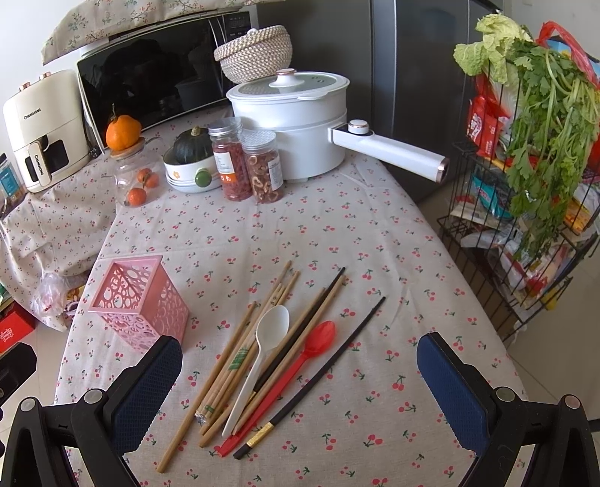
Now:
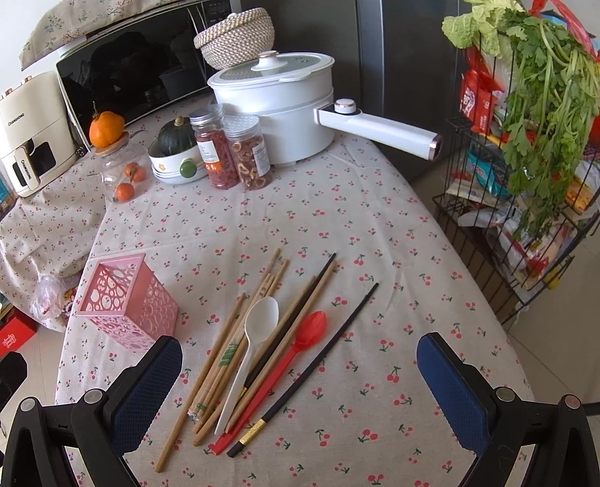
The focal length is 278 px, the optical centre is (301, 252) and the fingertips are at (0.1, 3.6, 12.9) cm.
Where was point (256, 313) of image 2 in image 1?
[267, 321]
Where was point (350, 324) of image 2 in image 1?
[357, 334]
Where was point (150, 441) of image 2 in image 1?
[154, 441]
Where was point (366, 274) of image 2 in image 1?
[373, 288]
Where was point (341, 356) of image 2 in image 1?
[348, 364]
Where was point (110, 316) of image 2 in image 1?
[123, 314]
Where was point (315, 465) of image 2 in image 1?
[321, 468]
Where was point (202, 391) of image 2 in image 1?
[211, 393]
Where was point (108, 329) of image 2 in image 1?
[118, 327]
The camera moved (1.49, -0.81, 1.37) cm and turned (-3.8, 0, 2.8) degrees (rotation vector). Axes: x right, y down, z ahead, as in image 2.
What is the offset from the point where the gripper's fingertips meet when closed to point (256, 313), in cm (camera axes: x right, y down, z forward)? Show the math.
Same point in image 1: (267, 321)
Lens distortion: too large to triangulate
Depth ≈ 29.6 cm
Right of the camera ≈ -4.9 cm
Down from the camera ≈ 6.8 cm
Offset = (right, down, depth) − fingertips = (-4.9, 6.8, 29.6) − (0.1, 3.6, 12.9) = (-5.0, 3.2, 16.7) cm
Would closing now pinch that exact spot? no
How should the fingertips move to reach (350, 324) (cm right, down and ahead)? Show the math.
Same point in image 1: (357, 334)
Lens distortion: too large to triangulate
Depth ≈ 29.3 cm
Right of the camera ≈ 5.4 cm
Down from the camera ≈ 7.9 cm
Offset = (right, down, depth) − fingertips = (5.4, 7.9, 29.3) − (0.1, 3.6, 12.9) = (5.3, 4.3, 16.4) cm
Would closing now pinch that exact spot? no
